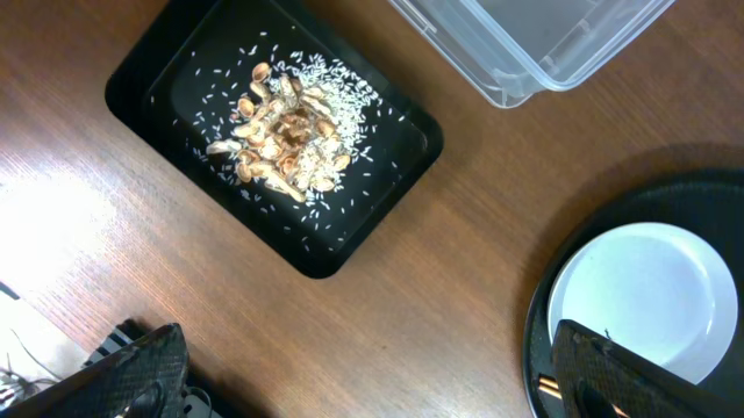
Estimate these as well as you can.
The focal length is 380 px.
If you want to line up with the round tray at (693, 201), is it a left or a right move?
Right.
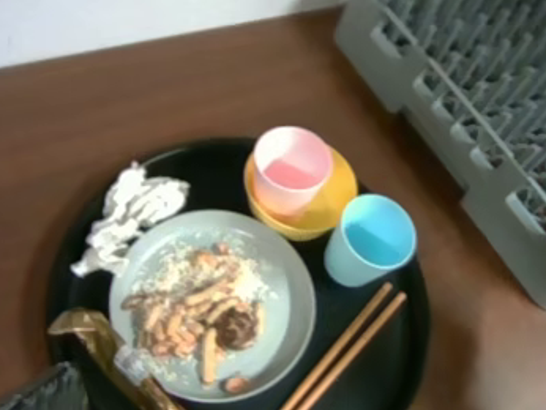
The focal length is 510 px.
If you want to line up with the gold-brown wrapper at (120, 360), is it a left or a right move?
Left.
